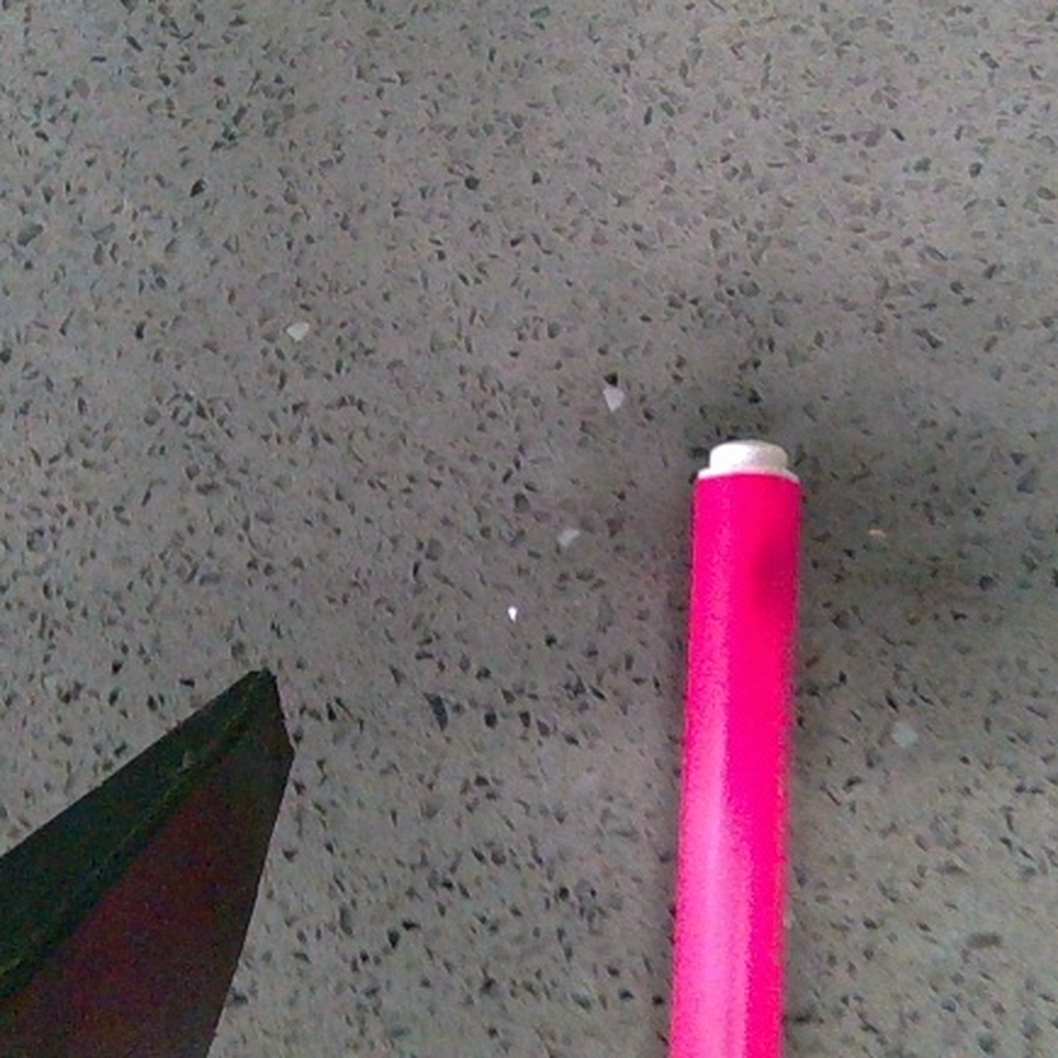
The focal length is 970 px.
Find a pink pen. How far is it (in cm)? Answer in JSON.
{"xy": [730, 886], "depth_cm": 12.7}
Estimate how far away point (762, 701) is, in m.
0.131
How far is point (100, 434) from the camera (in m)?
0.156
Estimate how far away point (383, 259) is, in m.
0.159
